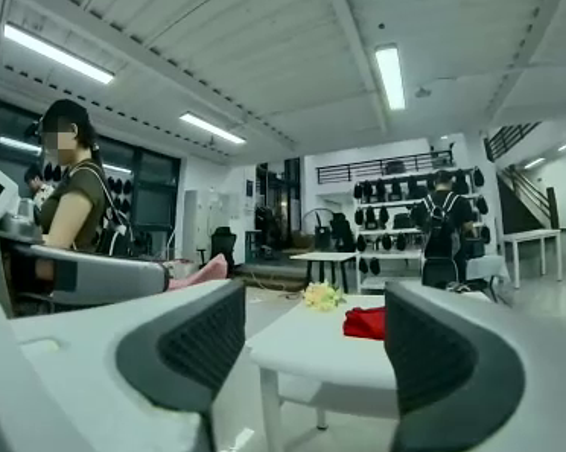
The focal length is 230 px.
Taking depth into account, what's the distance between the surface at [364, 242] and the surface at [496, 66]?
a) 312 centimetres
b) 674 centimetres
=> a) 312 centimetres
how far apart the surface at [373, 294] and the surface at [437, 69]
a) 205 centimetres
b) 571 centimetres
c) 342 centimetres
=> c) 342 centimetres
what is distance of the surface at [364, 242] to the camera
a) 1105 centimetres
b) 623 centimetres
c) 1960 centimetres
d) 351 centimetres
=> d) 351 centimetres
Please compare the surface at [476, 113] and the surface at [496, 66] and say which is nearer to the camera.
a) the surface at [476, 113]
b) the surface at [496, 66]
=> b) the surface at [496, 66]
What depth does the camera see the surface at [393, 128] at?
a) 118 centimetres
b) 252 centimetres
c) 368 centimetres
d) 173 centimetres
=> c) 368 centimetres
